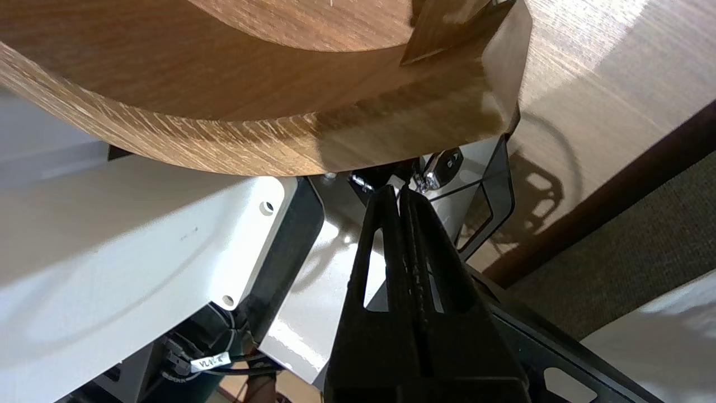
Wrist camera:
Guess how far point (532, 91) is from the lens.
0.590 metres
